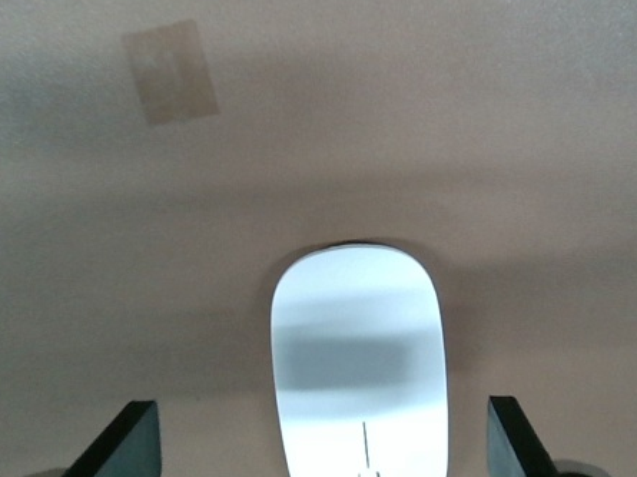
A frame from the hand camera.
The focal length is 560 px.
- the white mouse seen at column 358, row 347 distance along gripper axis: 0.024 m
